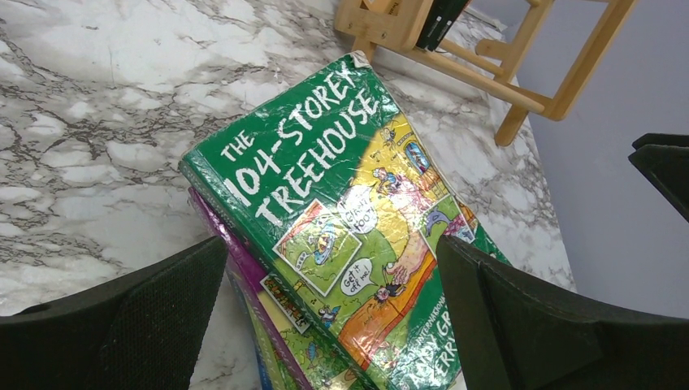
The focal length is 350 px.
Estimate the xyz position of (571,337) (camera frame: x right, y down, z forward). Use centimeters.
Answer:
(4.0, 2.5, 6.3)

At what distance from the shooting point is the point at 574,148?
71.0 centimetres

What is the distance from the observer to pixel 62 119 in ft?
0.814

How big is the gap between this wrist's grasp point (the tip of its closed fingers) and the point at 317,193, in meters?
0.054

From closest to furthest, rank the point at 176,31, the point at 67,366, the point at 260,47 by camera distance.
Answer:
the point at 67,366, the point at 176,31, the point at 260,47

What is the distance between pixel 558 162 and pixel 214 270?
0.779 metres

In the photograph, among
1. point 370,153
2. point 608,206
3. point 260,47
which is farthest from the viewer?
point 608,206

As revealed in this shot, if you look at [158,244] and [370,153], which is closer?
[370,153]

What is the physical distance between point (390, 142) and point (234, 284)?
0.462 feet

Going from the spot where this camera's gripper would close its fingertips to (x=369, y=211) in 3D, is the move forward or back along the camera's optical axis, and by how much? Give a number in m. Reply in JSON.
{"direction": "forward", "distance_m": 0.063}

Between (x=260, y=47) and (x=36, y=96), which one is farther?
(x=260, y=47)

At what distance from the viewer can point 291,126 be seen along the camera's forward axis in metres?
0.198

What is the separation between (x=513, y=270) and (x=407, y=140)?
0.476 ft

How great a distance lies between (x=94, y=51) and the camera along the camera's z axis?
272 mm

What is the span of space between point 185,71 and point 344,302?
25.3 centimetres

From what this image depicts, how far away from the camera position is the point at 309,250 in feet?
0.616

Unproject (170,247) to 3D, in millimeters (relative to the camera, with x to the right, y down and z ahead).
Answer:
(-137, 37, 269)

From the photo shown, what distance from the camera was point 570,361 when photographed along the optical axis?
2.49 inches

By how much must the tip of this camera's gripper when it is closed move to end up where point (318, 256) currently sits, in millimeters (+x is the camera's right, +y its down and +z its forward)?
(-9, 12, 40)

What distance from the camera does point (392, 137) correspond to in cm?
23.1

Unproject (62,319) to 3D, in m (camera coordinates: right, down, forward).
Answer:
(-0.052, 0.022, 0.064)

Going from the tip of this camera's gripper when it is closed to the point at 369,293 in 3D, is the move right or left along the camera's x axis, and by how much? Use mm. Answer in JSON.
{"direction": "right", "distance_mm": 19}

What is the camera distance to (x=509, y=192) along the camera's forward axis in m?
0.610

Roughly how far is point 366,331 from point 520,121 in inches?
20.81

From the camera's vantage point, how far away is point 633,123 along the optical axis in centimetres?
63.5

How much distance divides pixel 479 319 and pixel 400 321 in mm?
108

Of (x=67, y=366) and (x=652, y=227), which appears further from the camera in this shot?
(x=652, y=227)
